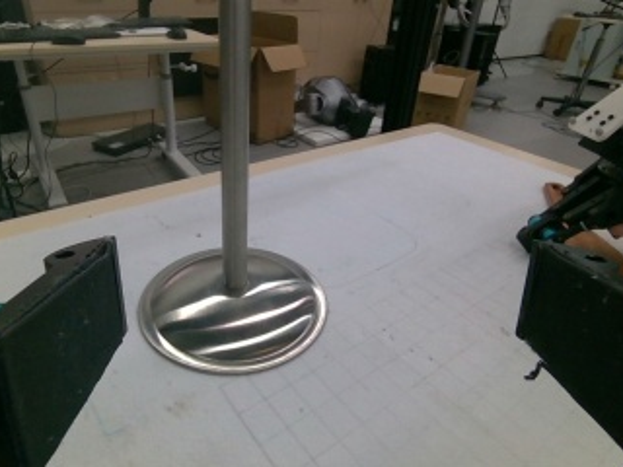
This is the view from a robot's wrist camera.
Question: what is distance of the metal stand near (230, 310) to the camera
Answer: About 32.6 cm

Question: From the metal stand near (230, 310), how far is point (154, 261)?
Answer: About 10.1 cm

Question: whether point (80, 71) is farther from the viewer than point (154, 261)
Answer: Yep

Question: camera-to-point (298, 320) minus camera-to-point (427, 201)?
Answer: About -20.2 cm

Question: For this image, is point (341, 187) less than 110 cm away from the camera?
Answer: Yep

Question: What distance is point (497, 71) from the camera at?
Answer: About 432.3 cm

